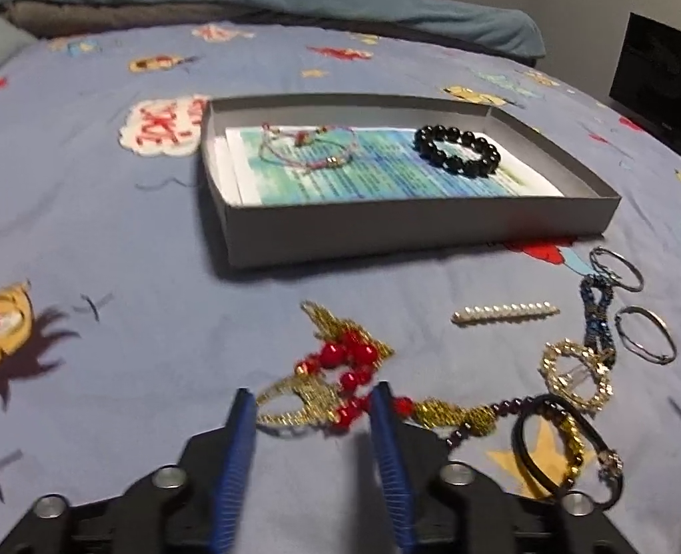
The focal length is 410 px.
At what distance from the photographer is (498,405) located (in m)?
0.149

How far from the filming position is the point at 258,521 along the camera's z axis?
0.344 ft

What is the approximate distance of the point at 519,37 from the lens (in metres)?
1.089

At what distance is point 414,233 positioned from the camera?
0.216 m

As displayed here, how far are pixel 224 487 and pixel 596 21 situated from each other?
2.321 metres

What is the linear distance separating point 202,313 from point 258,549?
0.347 feet

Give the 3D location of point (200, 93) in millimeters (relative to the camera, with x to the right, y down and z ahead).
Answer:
(-157, -213, 420)

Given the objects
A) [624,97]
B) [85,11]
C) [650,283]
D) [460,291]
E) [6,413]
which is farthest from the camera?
[624,97]

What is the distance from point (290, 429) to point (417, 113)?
13.31 inches

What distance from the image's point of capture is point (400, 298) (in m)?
0.198

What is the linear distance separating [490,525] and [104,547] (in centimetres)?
7.4

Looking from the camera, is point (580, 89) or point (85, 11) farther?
point (580, 89)

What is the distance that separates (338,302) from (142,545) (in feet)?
0.481

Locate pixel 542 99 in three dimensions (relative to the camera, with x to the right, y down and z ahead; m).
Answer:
(0.401, -0.350, 0.685)

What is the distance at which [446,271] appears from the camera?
219 mm

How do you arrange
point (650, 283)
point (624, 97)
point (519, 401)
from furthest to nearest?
point (624, 97) > point (650, 283) > point (519, 401)

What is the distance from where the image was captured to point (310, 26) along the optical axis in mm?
999

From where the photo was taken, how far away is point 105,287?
175 mm

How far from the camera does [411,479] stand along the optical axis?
0.258ft

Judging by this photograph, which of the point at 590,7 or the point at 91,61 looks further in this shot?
the point at 590,7

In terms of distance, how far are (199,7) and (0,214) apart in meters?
0.963

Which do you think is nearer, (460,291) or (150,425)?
(150,425)

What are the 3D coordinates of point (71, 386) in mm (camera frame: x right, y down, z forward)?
(-100, 40, 125)
